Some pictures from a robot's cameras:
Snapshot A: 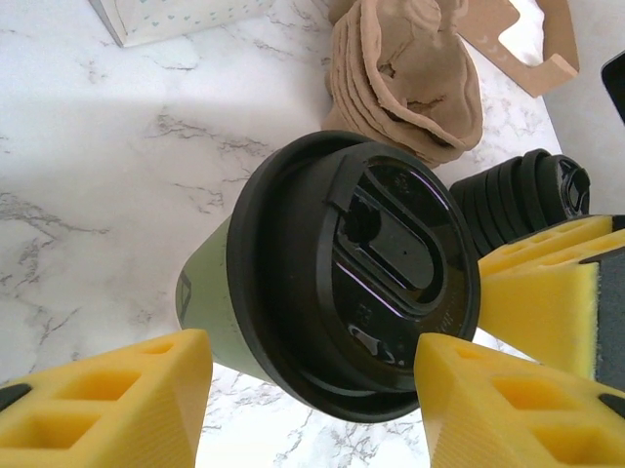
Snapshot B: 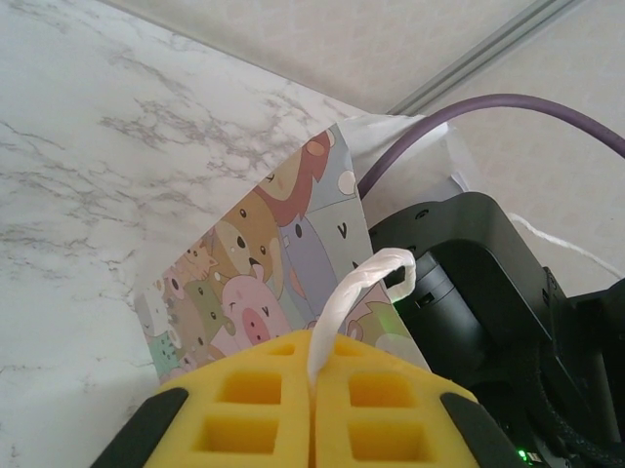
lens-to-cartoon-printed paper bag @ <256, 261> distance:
18.3 cm.
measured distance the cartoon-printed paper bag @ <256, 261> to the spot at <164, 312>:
14.3 cm.
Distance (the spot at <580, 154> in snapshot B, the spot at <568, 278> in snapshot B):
20.4 cm.
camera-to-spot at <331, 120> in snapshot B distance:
68.0 cm.
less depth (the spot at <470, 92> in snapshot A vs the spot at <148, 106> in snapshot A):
The spot at <148, 106> in snapshot A.
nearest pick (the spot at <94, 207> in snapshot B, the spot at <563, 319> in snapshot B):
The spot at <563, 319> in snapshot B.
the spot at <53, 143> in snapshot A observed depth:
17.3 cm.
